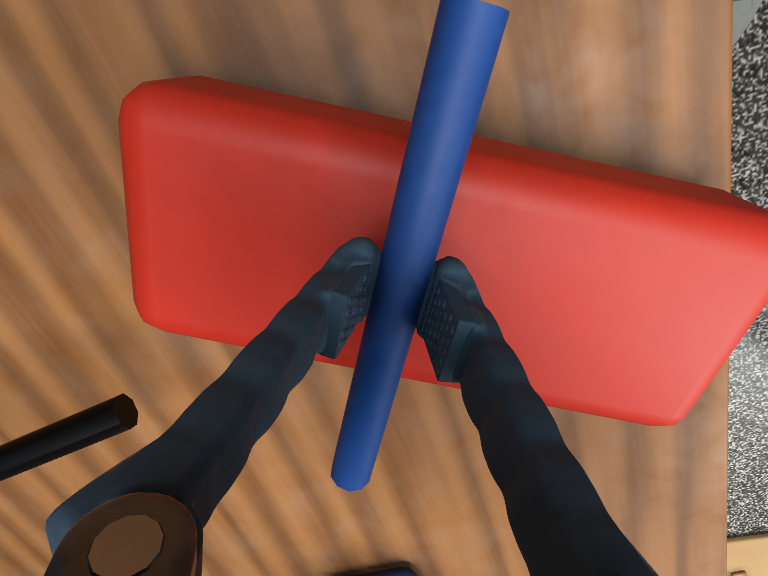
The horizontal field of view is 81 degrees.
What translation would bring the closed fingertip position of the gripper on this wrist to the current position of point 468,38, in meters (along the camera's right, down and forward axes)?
(0.017, -0.066, -0.056)

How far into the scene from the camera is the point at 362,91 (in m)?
0.260

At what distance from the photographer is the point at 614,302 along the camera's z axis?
22.6cm

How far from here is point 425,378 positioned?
25.9 centimetres

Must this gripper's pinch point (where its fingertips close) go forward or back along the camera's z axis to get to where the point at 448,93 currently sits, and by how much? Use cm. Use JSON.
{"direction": "back", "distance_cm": 4.9}

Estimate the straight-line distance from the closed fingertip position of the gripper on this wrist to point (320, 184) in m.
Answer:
0.065

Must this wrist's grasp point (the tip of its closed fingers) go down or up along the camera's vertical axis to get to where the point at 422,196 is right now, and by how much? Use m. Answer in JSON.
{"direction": "up", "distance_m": 0.028}

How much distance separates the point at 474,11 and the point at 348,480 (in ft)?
0.624

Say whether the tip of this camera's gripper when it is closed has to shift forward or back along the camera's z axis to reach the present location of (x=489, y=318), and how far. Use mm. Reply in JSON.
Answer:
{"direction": "back", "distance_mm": 31}

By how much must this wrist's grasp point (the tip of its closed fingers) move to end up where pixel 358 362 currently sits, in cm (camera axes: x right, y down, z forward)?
(-1.6, 3.2, 0.5)

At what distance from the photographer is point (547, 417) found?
0.109 meters

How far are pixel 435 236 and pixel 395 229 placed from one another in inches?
0.54

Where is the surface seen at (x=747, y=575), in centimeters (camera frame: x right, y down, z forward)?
(142.6, 112.8, 175.0)

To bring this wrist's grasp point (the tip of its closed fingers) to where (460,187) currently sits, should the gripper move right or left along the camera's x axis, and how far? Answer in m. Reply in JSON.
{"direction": "right", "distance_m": 0.029}

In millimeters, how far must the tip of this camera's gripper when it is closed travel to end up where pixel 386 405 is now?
52

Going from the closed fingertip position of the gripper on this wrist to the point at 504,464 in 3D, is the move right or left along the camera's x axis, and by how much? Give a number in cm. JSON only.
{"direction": "right", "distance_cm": 2.4}

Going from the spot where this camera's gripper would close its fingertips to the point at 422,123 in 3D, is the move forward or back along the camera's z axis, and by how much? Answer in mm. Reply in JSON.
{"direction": "back", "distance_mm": 42}

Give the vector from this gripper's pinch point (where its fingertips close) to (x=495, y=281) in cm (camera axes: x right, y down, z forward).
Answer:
(5.0, -0.2, 4.8)

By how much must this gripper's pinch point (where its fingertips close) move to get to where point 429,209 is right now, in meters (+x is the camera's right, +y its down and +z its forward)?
(0.009, -0.024, -0.033)
